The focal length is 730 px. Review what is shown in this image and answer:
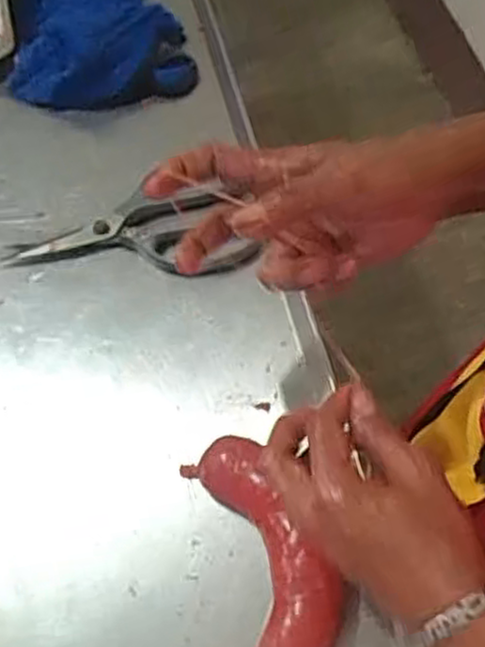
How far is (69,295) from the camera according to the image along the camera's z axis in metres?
0.571

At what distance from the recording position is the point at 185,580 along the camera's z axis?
1.469 feet

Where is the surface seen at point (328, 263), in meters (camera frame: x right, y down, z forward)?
(0.047, -0.032, 0.397)

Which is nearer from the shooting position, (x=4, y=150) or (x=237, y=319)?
(x=237, y=319)

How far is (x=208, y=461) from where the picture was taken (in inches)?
18.64

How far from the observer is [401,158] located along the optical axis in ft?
1.287

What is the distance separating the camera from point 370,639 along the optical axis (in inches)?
15.99

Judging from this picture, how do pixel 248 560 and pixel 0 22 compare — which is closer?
pixel 248 560

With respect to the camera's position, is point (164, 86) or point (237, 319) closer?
point (237, 319)

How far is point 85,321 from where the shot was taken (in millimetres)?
563

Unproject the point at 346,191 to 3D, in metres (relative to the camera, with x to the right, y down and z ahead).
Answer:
(0.055, -0.069, 0.387)

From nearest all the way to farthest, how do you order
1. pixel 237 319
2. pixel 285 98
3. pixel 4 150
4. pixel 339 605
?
pixel 339 605 < pixel 237 319 < pixel 4 150 < pixel 285 98

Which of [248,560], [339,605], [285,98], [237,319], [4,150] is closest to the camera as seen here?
[339,605]

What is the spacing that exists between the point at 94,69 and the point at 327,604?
1.659ft

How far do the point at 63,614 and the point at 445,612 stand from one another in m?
0.242

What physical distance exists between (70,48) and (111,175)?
0.433ft

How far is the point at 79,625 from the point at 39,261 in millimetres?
280

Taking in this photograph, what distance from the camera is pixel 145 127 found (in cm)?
67.8

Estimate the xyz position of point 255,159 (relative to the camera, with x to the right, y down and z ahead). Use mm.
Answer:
(8, -91, 414)

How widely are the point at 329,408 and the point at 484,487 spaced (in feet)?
0.355

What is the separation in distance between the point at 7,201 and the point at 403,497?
1.438 ft

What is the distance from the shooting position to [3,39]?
683mm

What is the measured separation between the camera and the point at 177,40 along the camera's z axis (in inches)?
28.03
